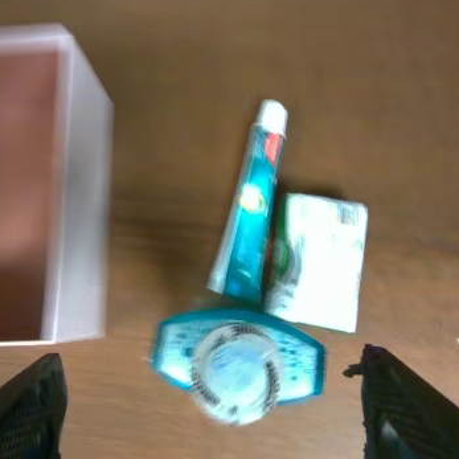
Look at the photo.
Question: Could you estimate how far the cap @ 271,119 is from the fingertips of the gripper (metres)? Number only.
Answer: 0.256

